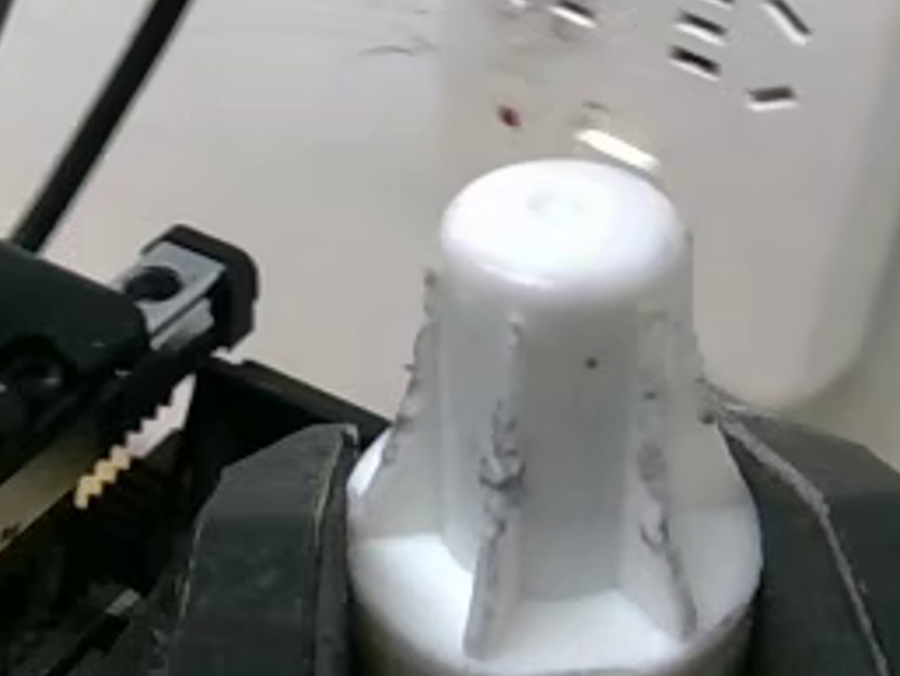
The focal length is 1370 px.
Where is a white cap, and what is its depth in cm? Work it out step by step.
Position in the image: (558, 551)
Opposite edges: (351, 521), (754, 521)
Size in pixels = 754 - 351 = 403 px
True size ≈ 2.4 cm
Depth = focal length · true size / size in pixels = 1370 · 2.4 / 403 = 8.2 cm
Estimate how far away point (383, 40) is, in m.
0.309
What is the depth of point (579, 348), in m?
0.072
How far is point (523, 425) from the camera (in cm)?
7.4
